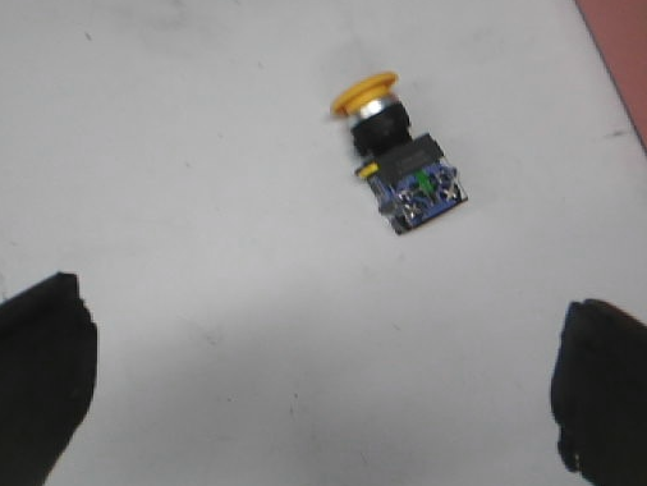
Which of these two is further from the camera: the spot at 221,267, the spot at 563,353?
The spot at 221,267.
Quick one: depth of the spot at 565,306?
Roughly 319 mm.
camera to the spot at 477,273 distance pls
Roughly 317 mm.
